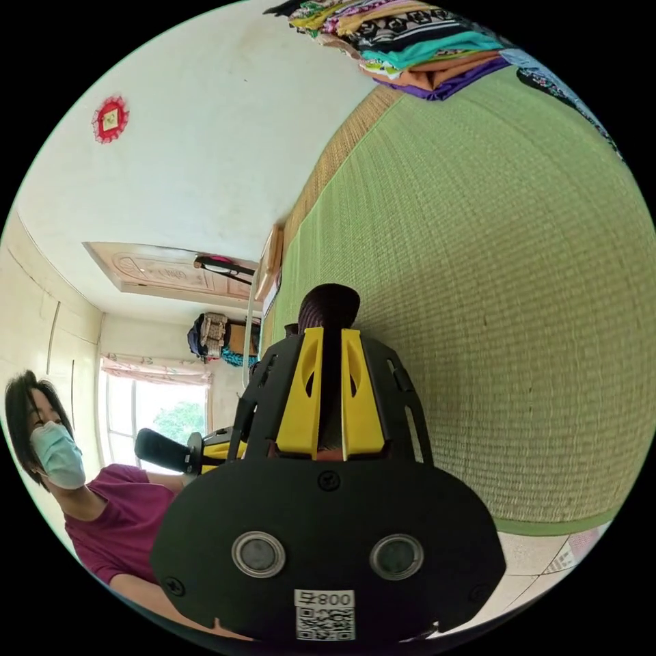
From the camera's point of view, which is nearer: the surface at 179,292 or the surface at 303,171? the surface at 303,171
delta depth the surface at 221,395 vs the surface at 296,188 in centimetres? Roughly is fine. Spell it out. two hundred twelve centimetres
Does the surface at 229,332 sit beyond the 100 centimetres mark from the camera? yes
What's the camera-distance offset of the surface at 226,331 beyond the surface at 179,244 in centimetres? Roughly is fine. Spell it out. one hundred forty-four centimetres
